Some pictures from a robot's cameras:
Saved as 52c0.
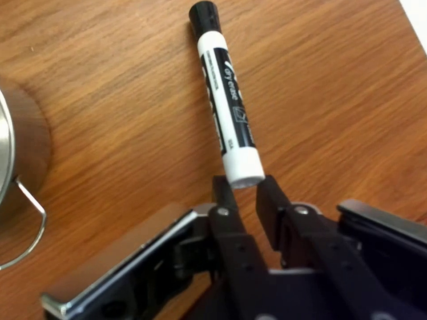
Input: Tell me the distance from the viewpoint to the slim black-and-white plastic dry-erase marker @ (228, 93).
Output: 17.8 centimeters
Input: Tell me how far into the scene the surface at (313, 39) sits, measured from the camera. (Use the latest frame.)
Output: 23.2 centimeters
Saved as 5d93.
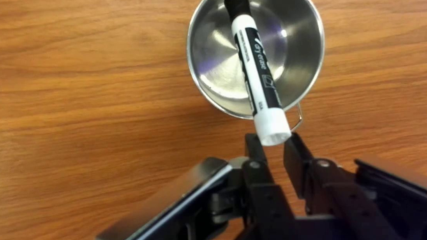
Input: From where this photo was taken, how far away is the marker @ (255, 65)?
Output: 16.8 centimeters
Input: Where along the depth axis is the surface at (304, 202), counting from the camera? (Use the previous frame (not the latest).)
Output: 23.5 centimeters
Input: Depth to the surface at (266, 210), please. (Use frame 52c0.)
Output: 14.0 centimeters
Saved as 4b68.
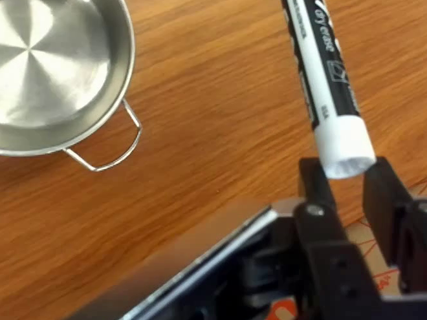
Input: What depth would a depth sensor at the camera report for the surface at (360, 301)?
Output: 8.7 centimeters
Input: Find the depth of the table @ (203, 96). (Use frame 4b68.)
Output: 30.7 centimeters
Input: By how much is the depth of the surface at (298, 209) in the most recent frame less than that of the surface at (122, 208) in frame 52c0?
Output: 7.8 centimeters
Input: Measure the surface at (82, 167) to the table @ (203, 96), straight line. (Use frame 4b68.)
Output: 8.5 centimeters
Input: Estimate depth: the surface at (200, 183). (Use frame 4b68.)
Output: 31.7 centimeters
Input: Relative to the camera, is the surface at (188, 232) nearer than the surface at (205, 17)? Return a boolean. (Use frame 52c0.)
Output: true
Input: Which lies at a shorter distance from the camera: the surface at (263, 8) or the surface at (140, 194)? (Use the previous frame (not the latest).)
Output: the surface at (263, 8)
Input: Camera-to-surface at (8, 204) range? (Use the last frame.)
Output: 28.4 centimeters
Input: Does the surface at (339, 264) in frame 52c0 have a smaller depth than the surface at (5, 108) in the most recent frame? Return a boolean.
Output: true
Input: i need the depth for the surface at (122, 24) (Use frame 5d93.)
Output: 24.5 centimeters
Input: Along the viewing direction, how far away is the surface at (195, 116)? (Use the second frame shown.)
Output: 26.9 centimeters
